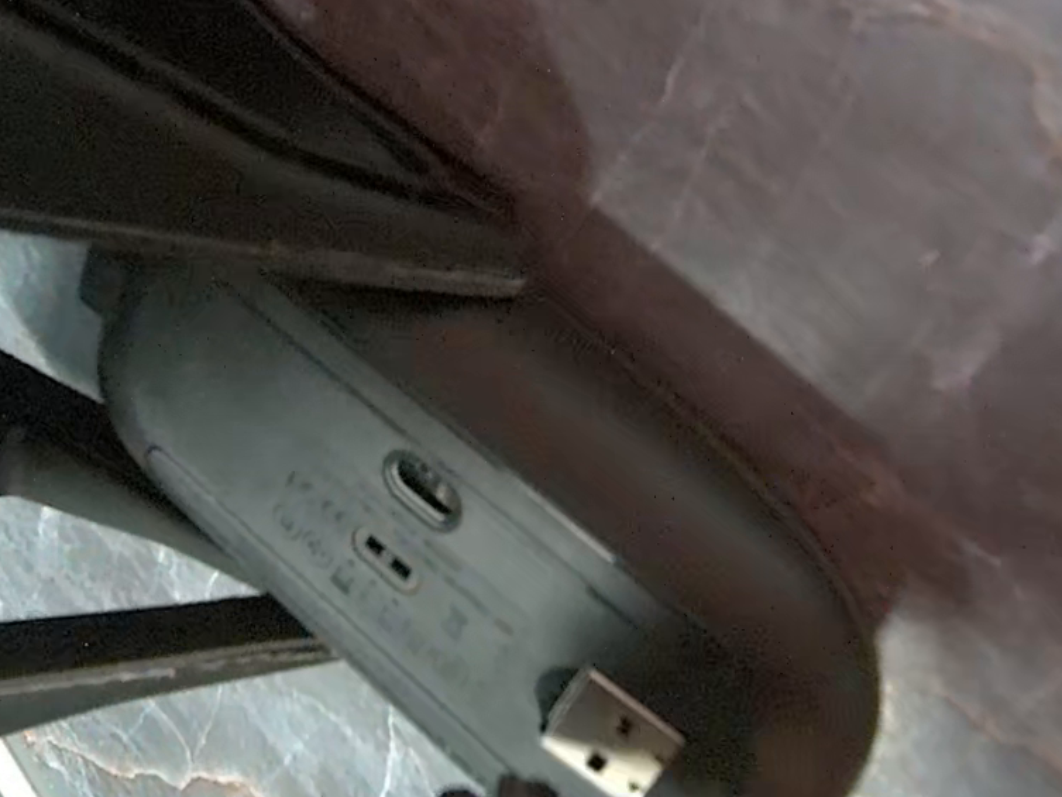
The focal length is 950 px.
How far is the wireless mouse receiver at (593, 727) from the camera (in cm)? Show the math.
Actual span ≈ 1.4 cm
Endpoints: (557, 700), (658, 777)
Span in pixels = √((658 − 557)² + (777 − 700)²) = 127 px
Distance = focal length × actual span ÷ span in pixels = 950 × 1.4 ÷ 127 = 10.5 cm
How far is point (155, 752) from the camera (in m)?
0.18
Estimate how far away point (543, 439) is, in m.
0.11
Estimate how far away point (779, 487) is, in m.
0.12
